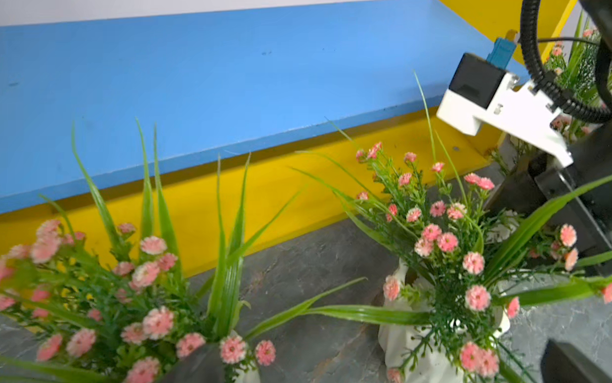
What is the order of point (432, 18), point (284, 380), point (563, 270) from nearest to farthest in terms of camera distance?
1. point (563, 270)
2. point (284, 380)
3. point (432, 18)

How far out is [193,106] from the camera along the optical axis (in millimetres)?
281

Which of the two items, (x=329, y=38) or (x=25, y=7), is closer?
(x=329, y=38)

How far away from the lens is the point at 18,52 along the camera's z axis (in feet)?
1.04

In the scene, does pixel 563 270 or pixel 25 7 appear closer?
pixel 563 270

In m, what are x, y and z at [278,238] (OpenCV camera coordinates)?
(-0.025, 0.046, 0.368)

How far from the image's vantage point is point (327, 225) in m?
0.38

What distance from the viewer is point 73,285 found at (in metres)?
0.15

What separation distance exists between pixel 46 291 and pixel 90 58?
230 mm

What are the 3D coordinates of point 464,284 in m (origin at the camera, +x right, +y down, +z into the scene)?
(0.088, 0.048, 0.172)

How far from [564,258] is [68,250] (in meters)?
0.23

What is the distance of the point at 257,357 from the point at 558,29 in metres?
0.38

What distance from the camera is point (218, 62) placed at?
32.0cm

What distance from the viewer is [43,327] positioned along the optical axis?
16.6cm

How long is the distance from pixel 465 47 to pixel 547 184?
0.25 metres

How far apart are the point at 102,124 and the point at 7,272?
0.512 feet

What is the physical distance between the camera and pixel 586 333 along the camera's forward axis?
11.59 inches

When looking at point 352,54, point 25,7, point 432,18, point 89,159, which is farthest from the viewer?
point 25,7

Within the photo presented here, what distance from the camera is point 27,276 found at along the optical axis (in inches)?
5.48

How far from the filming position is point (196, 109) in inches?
10.98

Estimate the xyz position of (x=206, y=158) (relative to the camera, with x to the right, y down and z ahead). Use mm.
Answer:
(-67, -23, 257)

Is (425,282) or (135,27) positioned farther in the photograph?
(135,27)

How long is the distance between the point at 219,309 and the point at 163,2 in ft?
1.60
